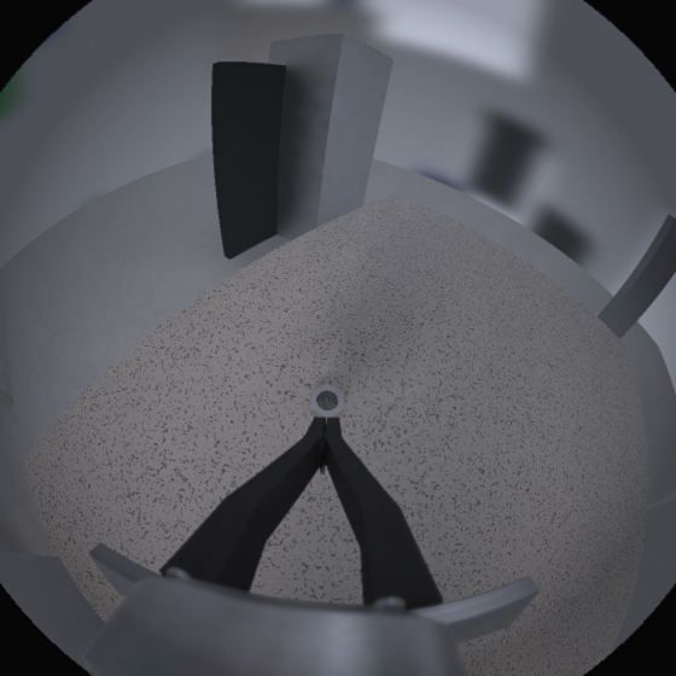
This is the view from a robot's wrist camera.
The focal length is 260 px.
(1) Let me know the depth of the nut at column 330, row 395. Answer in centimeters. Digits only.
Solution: 21
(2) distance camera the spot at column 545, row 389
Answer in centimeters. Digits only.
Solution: 25
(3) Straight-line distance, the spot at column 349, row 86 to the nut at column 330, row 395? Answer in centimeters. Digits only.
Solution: 148
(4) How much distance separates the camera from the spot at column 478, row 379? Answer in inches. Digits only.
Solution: 10
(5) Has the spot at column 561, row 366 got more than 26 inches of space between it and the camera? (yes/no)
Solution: No.
